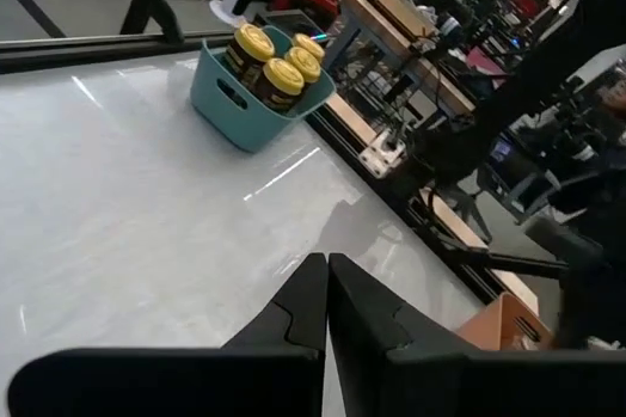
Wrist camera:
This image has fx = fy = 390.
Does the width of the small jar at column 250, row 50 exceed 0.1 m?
No
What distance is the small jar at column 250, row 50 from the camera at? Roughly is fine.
44 cm
